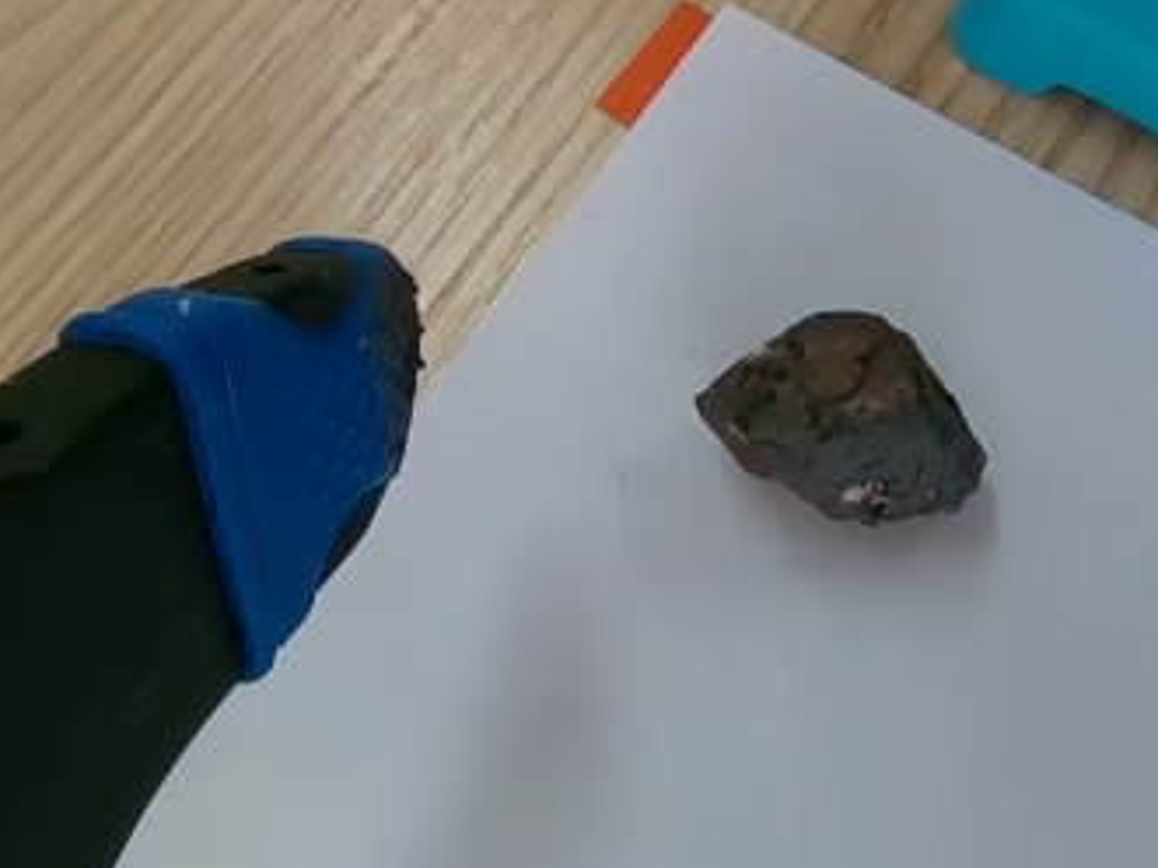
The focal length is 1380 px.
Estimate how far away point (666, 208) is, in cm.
16.3
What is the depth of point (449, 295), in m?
0.16
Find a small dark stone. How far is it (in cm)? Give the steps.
Location: (834, 414)
Endpoints: (777, 337), (907, 515)
Span in the image = √((907 - 777)² + (515 - 337)²) = 220 px
Physical span ≈ 2.2 cm
Depth = focal length × physical span / span in the image = 1380 × 2.2 / 220 = 13.8 cm
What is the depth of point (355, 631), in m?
0.14
